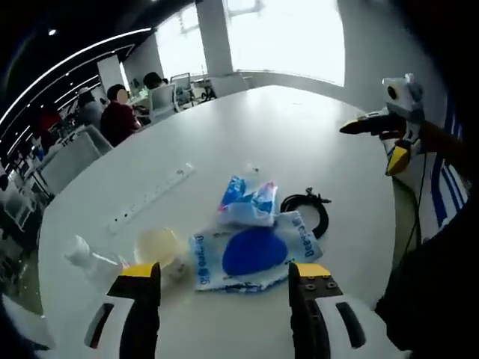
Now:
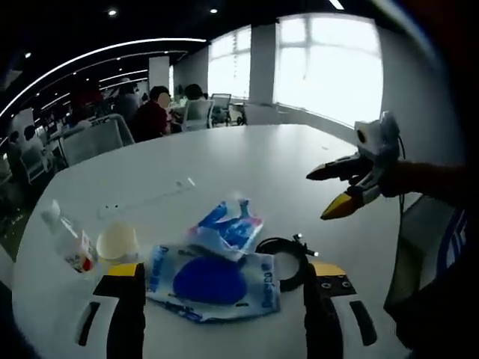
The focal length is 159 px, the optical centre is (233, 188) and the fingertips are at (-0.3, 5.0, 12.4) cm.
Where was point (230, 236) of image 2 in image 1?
[257, 204]
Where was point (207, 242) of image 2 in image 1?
[242, 216]
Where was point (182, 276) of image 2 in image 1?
[227, 257]
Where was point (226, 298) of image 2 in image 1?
[272, 261]
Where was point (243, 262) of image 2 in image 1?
[276, 225]
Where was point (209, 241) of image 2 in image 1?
[244, 215]
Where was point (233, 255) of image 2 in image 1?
[267, 220]
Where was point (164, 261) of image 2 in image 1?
[204, 249]
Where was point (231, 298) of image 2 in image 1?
[277, 260]
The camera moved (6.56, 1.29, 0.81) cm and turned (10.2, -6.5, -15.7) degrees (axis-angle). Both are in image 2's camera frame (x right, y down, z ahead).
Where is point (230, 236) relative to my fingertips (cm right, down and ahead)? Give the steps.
Same point in image 1: (257, 204)
Lens distortion: small
Without the rotation = (257, 204) rotated by (-10.2, 6.5, 15.7) degrees = (267, 243)
Shift in x = 267 - 230 = 37 px
Pixels from centre = 267 - 233 = 34 px
Depth = (focal length × move right - pixels from centre × move ahead) / shift = (159 × 6.56 - 34 × 0.81) / 37 = (1043.04 - 27.54) / 37 = 1015.5 / 37 = 27.4 cm
Right of the camera ≈ -0.4 cm
Down from the camera ≈ 8.4 cm
Offset = (right, down, depth) - fingertips = (-0.4, 8.4, 27.4) - (-0.3, 5.0, 12.4) = (-0.1, 3.4, 15.0) cm
Between the fingers? no
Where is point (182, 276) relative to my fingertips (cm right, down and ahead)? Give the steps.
Same point in image 1: (227, 257)
Lens distortion: too large to triangulate
Depth ≈ 22.6 cm
Right of the camera ≈ -8.4 cm
Down from the camera ≈ 14.5 cm
Offset = (right, down, depth) - fingertips = (-8.4, 14.5, 22.6) - (-0.3, 5.0, 12.4) = (-8.1, 9.5, 10.2) cm
Between the fingers? no
